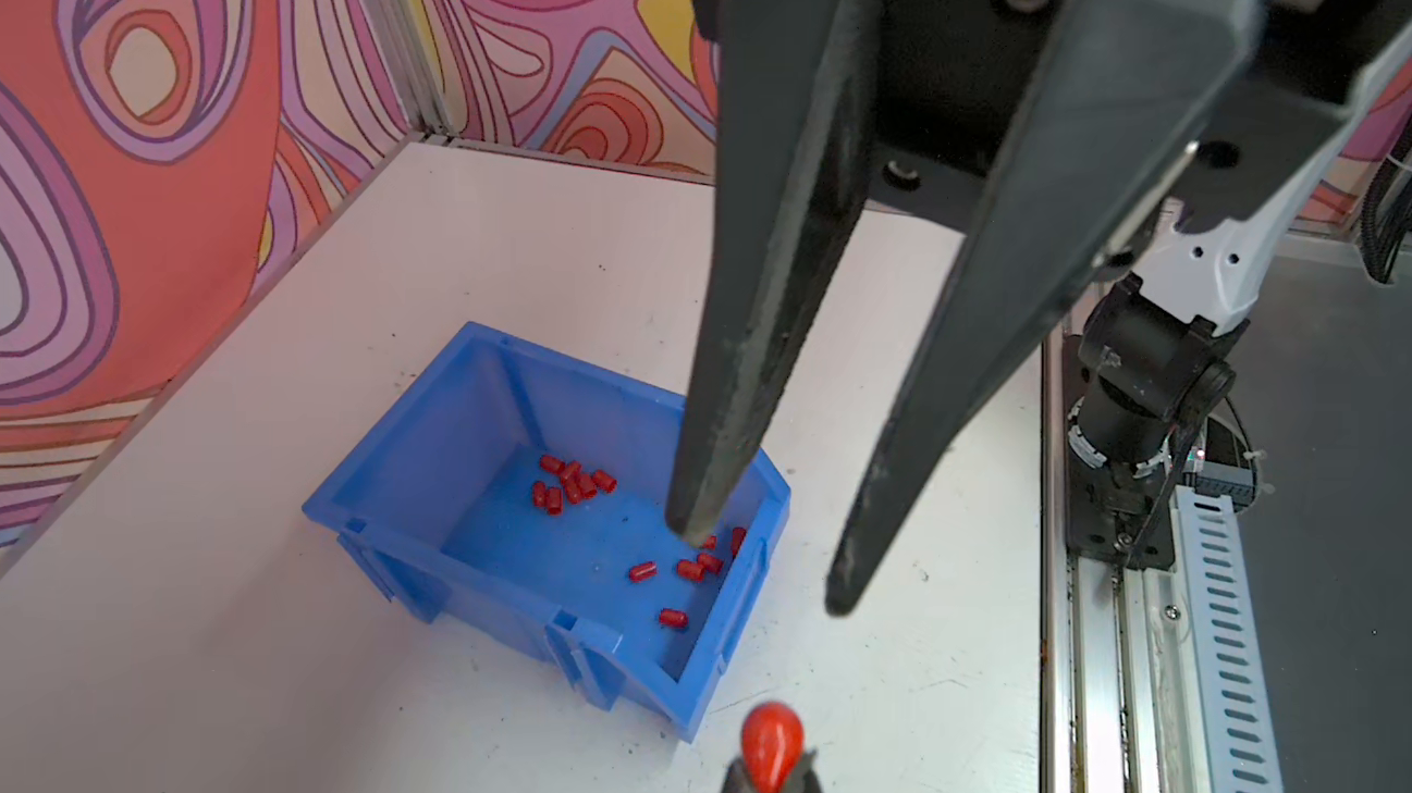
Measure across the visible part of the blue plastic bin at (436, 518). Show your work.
True size ≈ 25.1 cm
Edges: (379, 422), (752, 607)
Apparent size = sqrt((752 - 379)^2 + (607 - 422)^2) = 416 px
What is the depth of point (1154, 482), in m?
0.532
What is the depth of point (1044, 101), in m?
0.085
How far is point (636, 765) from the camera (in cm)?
43.2
